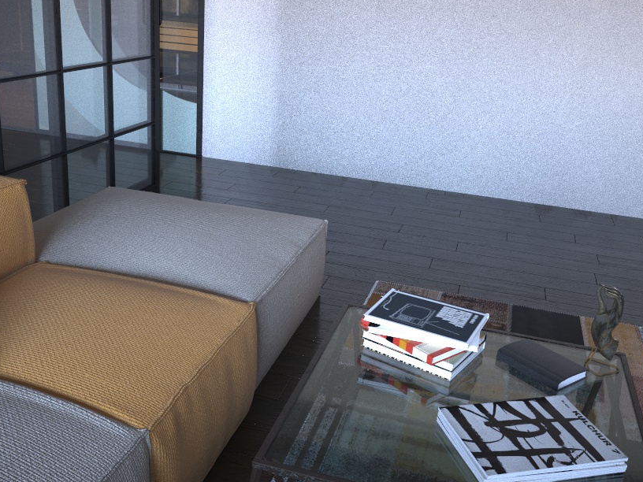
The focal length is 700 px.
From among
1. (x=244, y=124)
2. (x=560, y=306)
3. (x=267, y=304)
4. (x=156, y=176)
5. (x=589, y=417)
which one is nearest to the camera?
(x=589, y=417)

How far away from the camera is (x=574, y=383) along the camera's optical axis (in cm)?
169

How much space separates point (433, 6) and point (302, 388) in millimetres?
3434

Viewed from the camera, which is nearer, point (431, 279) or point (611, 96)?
point (431, 279)

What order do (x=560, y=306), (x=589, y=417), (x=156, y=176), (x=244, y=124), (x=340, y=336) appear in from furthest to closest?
(x=244, y=124) > (x=156, y=176) > (x=560, y=306) > (x=340, y=336) > (x=589, y=417)

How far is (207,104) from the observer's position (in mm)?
5014

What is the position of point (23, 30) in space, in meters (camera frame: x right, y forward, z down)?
(-1.23, 2.85, -0.87)

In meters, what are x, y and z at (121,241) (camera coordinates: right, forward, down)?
(-0.69, 2.39, 0.00)

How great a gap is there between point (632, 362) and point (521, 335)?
39.1 inches

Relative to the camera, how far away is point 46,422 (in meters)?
1.41

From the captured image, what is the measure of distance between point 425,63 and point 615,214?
1558 millimetres

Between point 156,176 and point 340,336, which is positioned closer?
point 340,336

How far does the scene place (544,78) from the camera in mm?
4364

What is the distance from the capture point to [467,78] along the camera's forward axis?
177 inches

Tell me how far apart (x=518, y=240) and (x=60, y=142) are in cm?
245

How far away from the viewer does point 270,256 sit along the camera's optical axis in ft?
8.00

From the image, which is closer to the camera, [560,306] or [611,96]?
[560,306]

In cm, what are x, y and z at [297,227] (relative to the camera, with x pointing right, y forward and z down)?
(-9, 274, -5)

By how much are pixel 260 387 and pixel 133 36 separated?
223 centimetres

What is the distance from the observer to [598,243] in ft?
12.9

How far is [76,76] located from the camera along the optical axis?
325 cm

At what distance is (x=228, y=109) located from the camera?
4.98 meters

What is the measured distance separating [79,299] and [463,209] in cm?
294
